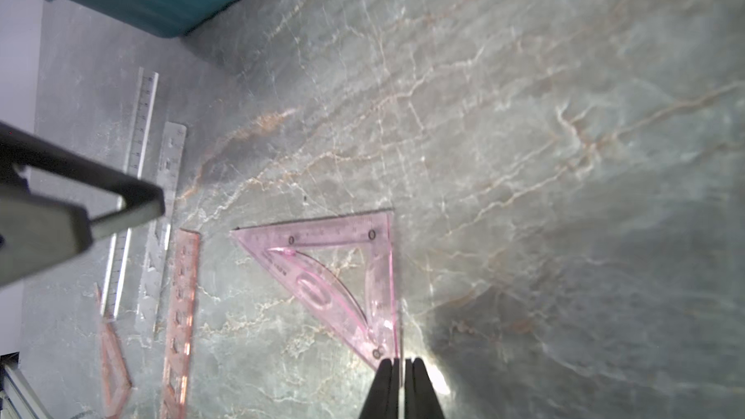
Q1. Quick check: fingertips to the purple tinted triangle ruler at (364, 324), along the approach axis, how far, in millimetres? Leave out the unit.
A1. 30

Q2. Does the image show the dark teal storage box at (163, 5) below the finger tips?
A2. no

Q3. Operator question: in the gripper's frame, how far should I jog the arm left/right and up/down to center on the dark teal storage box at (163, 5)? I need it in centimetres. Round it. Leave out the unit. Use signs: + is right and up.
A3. (-15, 12)

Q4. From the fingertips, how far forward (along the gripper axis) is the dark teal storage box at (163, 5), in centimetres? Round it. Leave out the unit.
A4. 15

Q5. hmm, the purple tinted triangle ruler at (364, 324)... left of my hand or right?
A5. left

